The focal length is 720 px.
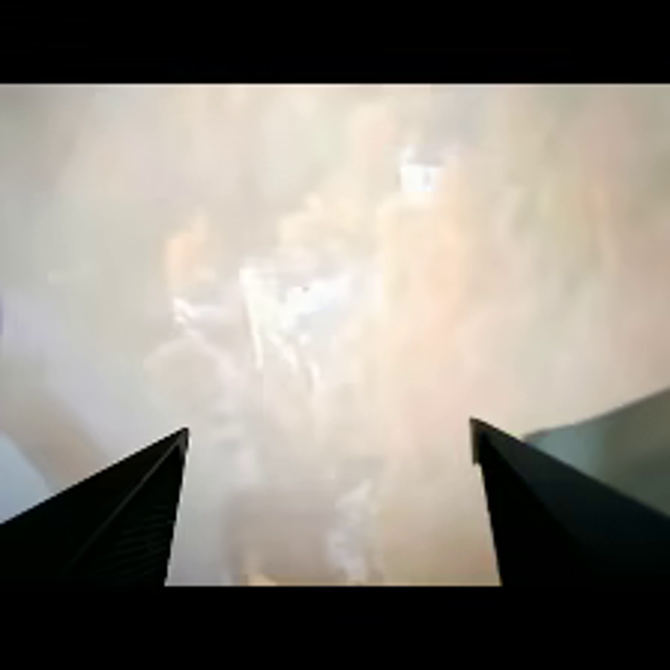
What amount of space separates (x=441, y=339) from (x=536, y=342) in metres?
0.044

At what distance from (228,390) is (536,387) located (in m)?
0.140

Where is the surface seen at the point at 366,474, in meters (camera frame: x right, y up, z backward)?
(0.025, -0.059, -0.333)

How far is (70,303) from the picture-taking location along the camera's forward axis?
31.9 cm

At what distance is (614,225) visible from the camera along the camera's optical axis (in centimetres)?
32.3

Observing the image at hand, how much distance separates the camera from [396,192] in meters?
0.316

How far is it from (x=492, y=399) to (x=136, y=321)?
16.5 cm

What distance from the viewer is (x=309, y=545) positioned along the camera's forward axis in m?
0.341

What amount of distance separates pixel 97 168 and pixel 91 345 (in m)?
0.078

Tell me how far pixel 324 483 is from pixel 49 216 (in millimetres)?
171

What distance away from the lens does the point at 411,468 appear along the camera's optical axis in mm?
331

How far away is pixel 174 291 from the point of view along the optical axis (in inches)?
12.61

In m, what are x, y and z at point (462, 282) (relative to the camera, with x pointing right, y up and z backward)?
(0.067, 0.029, -0.324)

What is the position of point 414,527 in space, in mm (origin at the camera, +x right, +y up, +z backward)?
(48, -86, -340)

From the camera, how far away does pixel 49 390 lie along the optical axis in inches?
12.76

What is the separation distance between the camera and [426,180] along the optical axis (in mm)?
316

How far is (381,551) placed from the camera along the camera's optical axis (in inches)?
13.38

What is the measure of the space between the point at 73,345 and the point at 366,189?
0.148 meters
